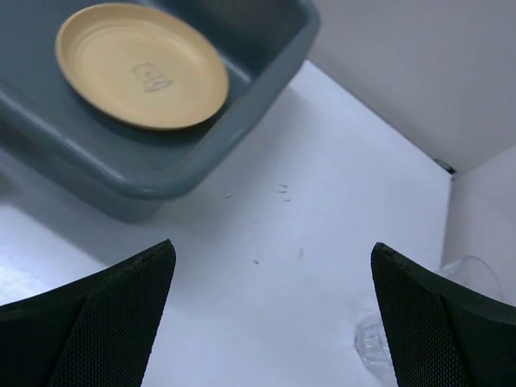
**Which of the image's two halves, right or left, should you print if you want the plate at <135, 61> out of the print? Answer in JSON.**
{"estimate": "right"}

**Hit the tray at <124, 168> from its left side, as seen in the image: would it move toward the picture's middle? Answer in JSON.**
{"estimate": "yes"}

